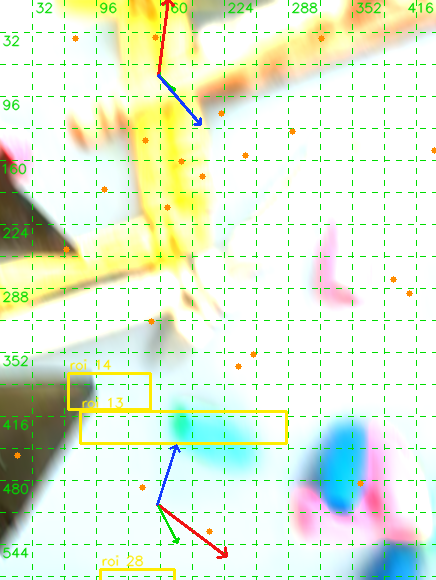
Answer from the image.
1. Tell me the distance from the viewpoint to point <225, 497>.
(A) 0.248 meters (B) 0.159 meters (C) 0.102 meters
(B)
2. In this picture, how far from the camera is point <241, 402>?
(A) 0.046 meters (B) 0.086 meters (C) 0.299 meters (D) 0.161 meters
(D)
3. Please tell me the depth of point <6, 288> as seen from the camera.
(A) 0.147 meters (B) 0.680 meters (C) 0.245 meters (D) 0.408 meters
(A)
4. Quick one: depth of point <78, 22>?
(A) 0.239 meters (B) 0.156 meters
(B)
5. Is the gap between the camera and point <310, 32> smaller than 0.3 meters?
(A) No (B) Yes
(B)
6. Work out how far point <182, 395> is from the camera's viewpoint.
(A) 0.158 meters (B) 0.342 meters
(A)
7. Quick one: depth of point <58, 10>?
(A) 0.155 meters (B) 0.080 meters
(A)
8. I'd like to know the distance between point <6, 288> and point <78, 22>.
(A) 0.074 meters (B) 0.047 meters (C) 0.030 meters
(A)
